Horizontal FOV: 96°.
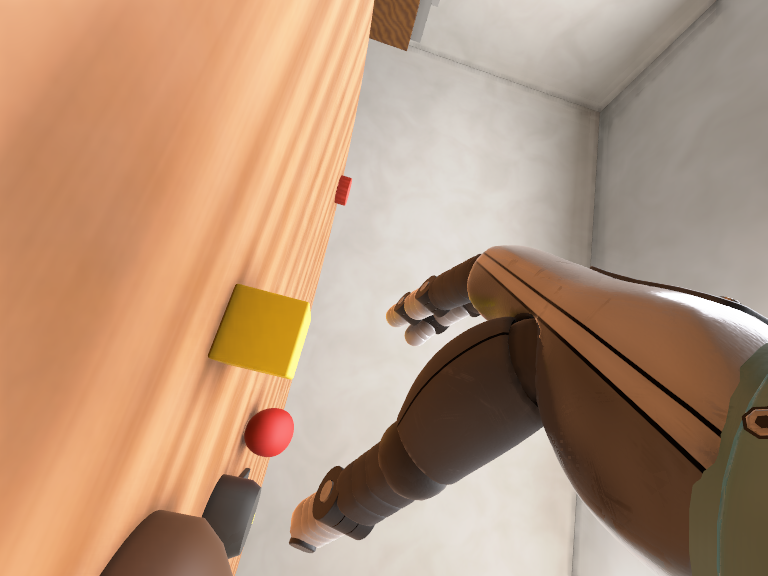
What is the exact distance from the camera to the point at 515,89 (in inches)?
133.68

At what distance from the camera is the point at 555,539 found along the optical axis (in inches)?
94.75

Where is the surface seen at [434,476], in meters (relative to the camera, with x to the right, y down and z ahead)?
(0.013, 0.049, 0.090)

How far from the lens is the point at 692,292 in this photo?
6.6cm

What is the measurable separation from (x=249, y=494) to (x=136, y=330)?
0.275 meters

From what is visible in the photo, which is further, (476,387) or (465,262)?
(465,262)

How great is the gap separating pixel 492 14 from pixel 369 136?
4.701 feet

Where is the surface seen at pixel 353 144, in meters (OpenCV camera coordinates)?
(-0.260, -1.221, 2.927)

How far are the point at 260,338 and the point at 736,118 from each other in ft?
10.161

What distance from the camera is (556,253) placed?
2.999 m

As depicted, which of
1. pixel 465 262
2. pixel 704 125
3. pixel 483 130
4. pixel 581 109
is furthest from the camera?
pixel 581 109

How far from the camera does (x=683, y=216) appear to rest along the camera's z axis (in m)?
2.266

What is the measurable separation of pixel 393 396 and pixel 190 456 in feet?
7.668

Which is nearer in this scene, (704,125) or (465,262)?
(465,262)

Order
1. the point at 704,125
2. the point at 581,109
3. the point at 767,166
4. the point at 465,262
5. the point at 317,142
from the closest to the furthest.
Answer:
1. the point at 465,262
2. the point at 317,142
3. the point at 767,166
4. the point at 704,125
5. the point at 581,109

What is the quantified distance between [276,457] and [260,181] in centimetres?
241.8

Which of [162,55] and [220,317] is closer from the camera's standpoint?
[162,55]

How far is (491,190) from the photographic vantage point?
304.8 cm

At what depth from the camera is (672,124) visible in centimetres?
255.9

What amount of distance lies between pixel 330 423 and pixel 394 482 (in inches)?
96.21

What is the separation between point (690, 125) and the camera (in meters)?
2.403

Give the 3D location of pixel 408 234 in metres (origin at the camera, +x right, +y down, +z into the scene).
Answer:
(0.200, -0.436, 2.803)

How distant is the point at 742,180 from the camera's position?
1961mm
